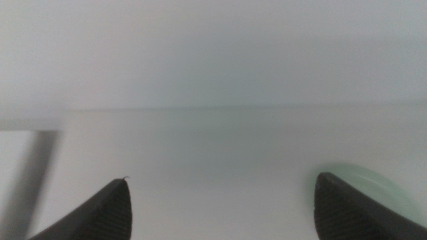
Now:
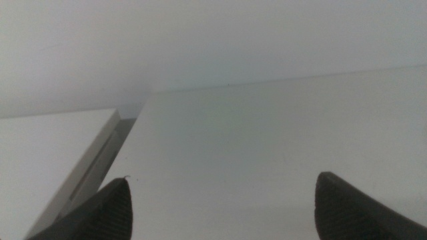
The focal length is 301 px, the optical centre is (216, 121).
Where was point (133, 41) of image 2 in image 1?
[55, 65]
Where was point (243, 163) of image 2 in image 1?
[162, 207]
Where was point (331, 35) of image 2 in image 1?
[245, 75]
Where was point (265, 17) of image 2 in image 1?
[189, 56]
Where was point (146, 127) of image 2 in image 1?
[71, 157]
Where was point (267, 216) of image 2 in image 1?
out of view
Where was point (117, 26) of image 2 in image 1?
[36, 50]
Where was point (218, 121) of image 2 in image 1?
[142, 155]
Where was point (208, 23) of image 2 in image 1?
[134, 56]
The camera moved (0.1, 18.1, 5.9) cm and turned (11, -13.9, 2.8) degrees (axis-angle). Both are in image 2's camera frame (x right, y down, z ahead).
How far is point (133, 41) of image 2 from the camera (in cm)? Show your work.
Match in image 1: (55, 65)
Lens distortion: small
With the camera's turn undone = (55, 65) rotated by (-11, 13.9, -2.8) degrees = (140, 131)
Shift in y = 131 - 41 = 90 px
Pixels from centre = 131 - 121 = 10 px
Depth = (focal length * move down - pixels from centre * move ahead) / shift = (301 * 18.1 - 10 * 5.9) / 90 = (5448.1 - 59) / 90 = 5389.1 / 90 = 59.9 cm
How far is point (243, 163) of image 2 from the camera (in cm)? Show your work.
Match in image 1: (162, 207)
Lens distortion: small
With the camera's turn undone = (162, 207) rotated by (-11, 13.9, -2.8) degrees = (241, 274)
Shift in y = 274 - 163 = 111 px
Pixels from centre = 274 - 121 = 153 px
Depth = (focal length * move down - pixels from centre * move ahead) / shift = (301 * 18.1 - 153 * 5.9) / 111 = (5448.1 - 902.7) / 111 = 4545.4 / 111 = 40.9 cm
